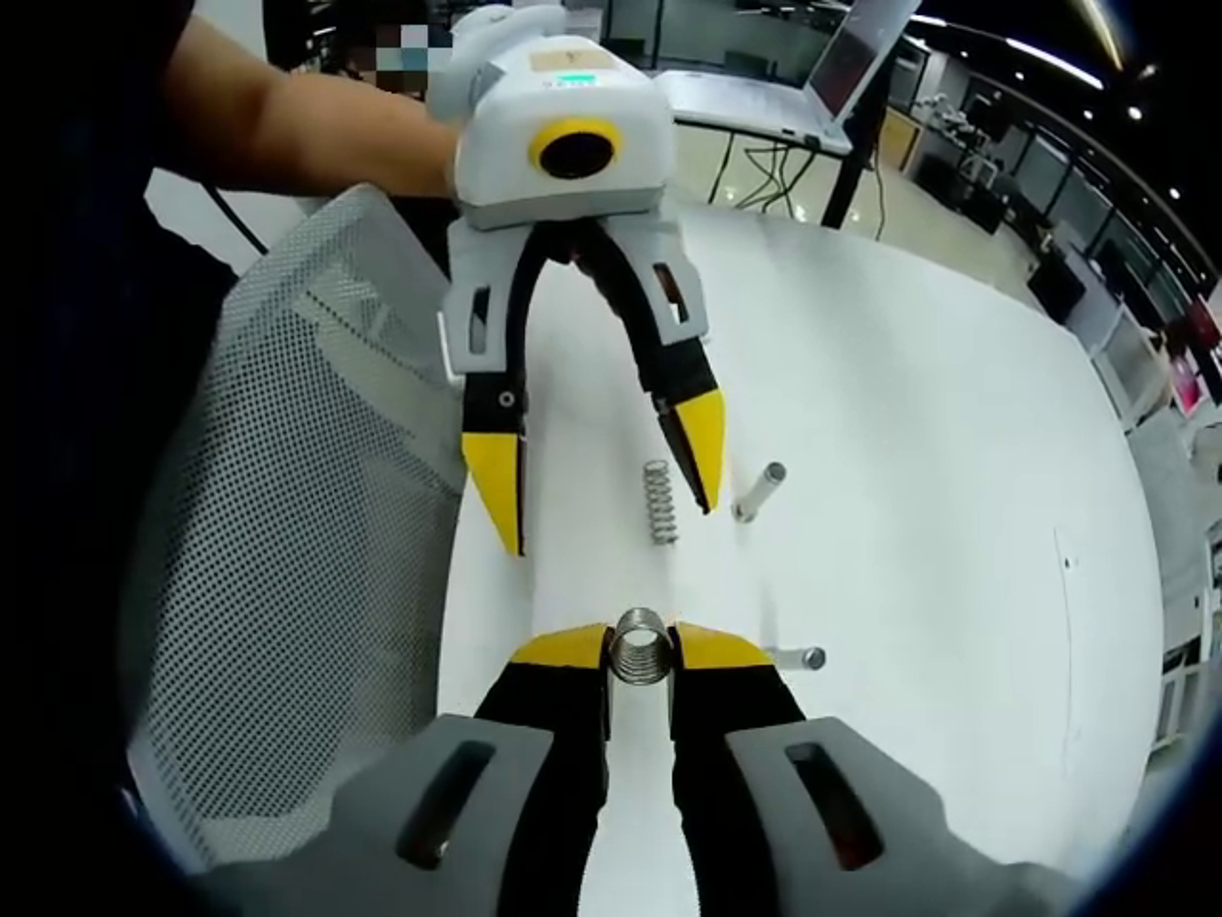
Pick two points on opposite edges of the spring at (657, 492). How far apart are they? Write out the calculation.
True size: about 5.4 cm
Edge pixels: (653, 460), (665, 544)
Size in the image = sqrt((665 - 653)^2 + (544 - 460)^2) = 85 px
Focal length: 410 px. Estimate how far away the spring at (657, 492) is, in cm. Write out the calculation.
Distance from the camera = focal length * true size / size in the image = 410 * 5.4 / 85 = 26.0 cm
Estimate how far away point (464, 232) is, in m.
0.127
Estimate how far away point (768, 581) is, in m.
0.226
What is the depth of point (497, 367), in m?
0.135
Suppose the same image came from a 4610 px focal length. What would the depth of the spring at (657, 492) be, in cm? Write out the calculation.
Distance from the camera = focal length * true size / size in the image = 4610 * 5.4 / 85 = 292.9 cm
